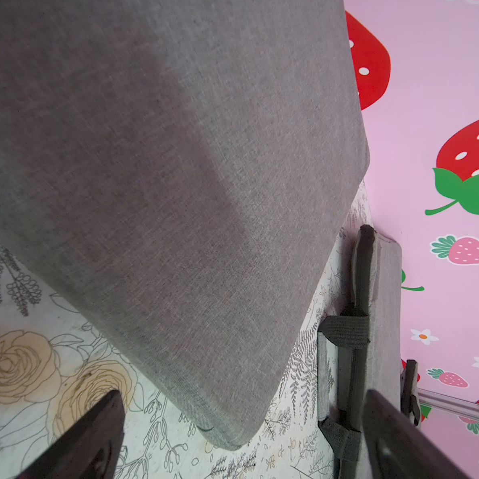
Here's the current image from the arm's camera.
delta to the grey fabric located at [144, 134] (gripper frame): 4.3 cm left, 7.6 cm up and 5.8 cm forward
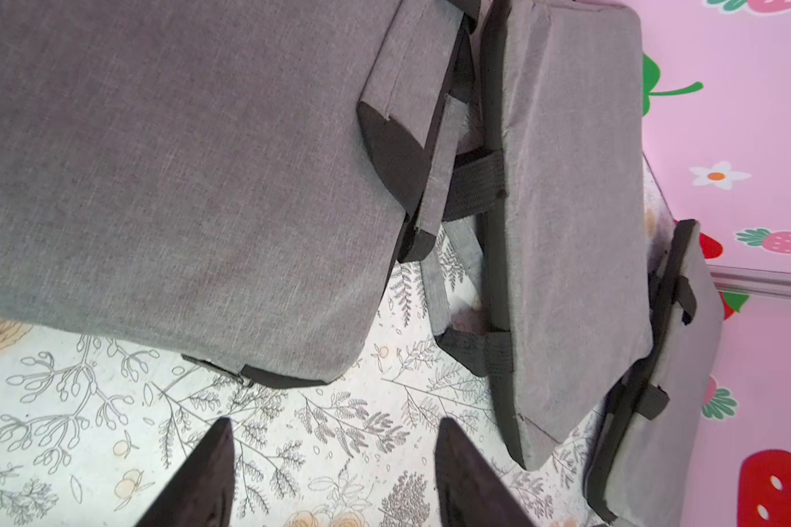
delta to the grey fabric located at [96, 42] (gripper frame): 9.5 cm left, 7.7 cm up and 9.9 cm forward
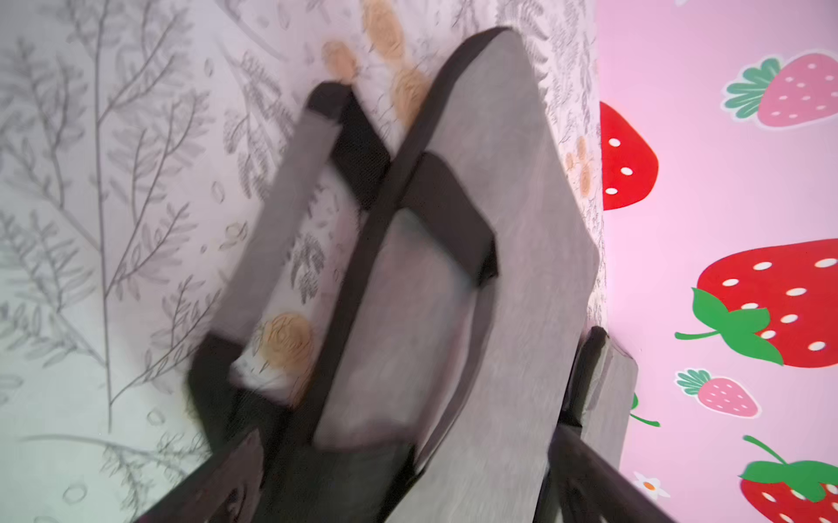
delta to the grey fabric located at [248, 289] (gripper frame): 7.7 cm left, 1.7 cm up and 5.9 cm forward
